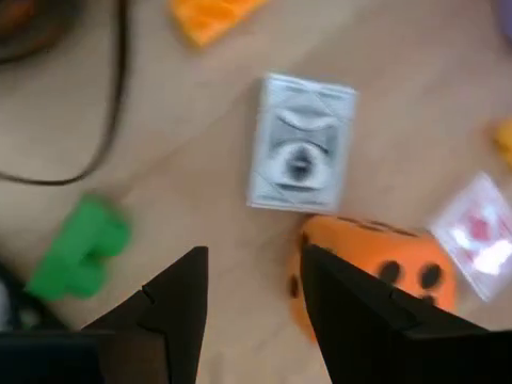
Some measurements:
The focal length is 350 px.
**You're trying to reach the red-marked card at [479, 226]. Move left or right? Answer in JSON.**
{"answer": "right"}

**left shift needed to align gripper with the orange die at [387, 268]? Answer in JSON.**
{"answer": false}

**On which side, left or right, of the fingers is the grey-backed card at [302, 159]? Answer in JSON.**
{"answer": "right"}

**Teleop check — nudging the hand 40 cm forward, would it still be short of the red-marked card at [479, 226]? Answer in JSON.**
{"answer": false}

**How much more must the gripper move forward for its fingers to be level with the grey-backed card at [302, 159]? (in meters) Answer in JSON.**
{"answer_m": 0.130}

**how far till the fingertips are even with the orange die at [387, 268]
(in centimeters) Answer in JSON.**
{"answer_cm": 6.3}

